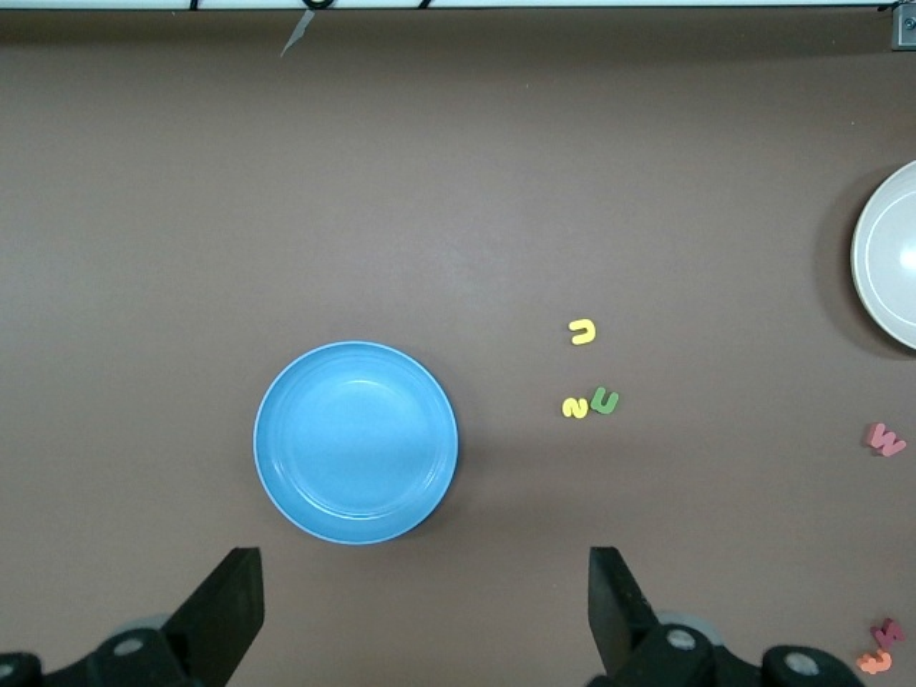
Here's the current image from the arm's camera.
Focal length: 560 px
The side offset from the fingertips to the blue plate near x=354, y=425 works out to 3.9 in left.
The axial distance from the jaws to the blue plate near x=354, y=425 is 15.3 in.
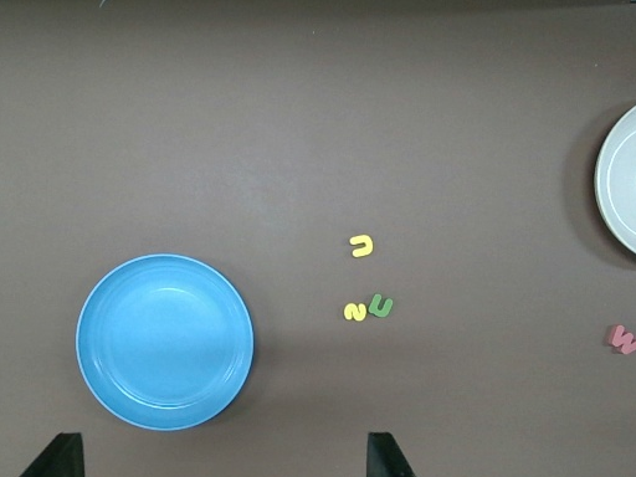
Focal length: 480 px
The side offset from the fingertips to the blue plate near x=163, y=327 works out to 3.9 in left.
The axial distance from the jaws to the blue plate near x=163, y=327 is 15.3 in.
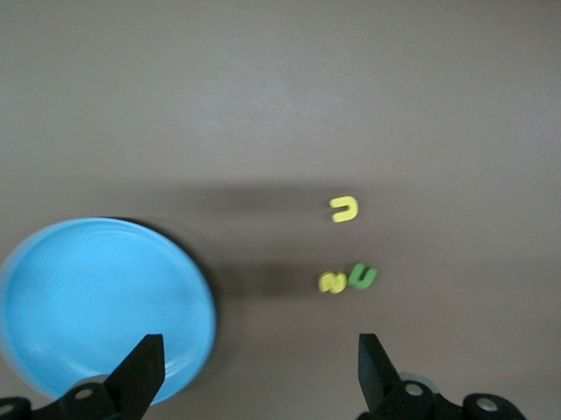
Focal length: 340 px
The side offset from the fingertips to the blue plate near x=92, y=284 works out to 7.0 in left.
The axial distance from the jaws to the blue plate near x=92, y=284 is 6.6 in.
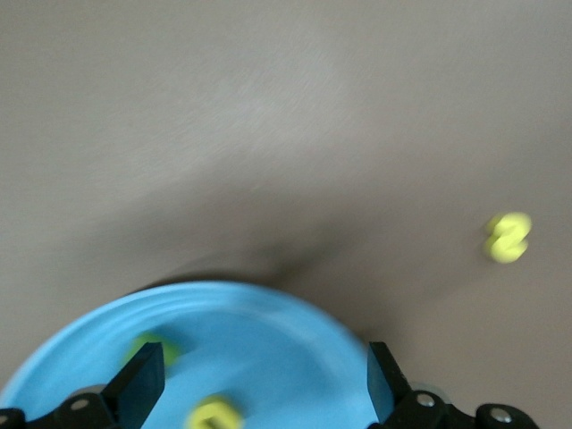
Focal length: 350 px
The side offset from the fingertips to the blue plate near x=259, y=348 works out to 0.2 in left.
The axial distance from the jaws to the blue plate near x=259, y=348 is 0.9 in.
